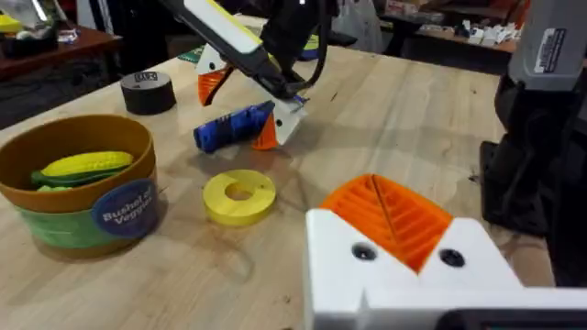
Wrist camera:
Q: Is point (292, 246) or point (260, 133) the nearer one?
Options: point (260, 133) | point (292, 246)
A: point (292, 246)
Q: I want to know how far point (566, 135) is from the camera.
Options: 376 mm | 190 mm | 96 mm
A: 376 mm
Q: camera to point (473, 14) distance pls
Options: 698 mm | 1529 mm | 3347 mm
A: 1529 mm
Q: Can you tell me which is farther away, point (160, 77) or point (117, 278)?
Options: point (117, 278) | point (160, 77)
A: point (160, 77)
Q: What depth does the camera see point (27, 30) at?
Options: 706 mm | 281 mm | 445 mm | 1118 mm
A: 1118 mm
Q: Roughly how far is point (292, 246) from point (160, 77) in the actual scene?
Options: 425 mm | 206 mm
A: 425 mm
